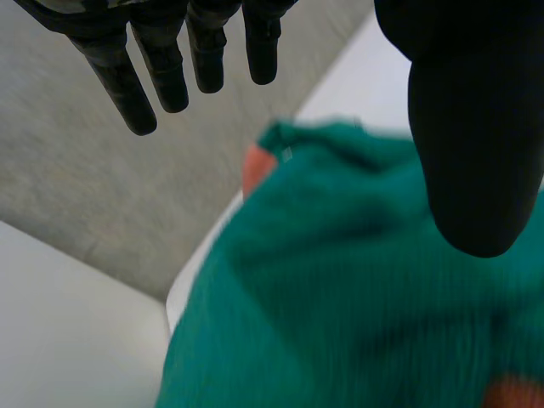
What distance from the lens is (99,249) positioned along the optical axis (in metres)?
0.510

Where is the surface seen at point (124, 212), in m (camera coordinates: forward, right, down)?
(0.513, -0.229, 0.008)

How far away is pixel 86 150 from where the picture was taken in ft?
1.563

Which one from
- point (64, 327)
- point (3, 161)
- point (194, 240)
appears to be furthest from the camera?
point (194, 240)

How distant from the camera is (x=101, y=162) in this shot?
0.487 metres

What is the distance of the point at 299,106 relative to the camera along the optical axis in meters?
0.586

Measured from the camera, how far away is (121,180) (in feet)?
1.647

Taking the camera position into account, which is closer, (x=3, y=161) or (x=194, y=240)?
(x=3, y=161)

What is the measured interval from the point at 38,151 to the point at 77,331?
10.15 inches

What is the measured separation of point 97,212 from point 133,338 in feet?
0.661

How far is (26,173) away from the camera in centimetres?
45.5

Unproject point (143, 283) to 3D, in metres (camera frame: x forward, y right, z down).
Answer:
(0.546, -0.213, 0.126)

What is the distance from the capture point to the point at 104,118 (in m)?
0.477

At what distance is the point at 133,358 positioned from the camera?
378 mm

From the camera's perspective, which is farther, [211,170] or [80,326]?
[211,170]

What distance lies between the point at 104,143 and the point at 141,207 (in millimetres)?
109

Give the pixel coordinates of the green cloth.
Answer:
[357,281]

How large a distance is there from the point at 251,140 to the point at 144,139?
0.559ft
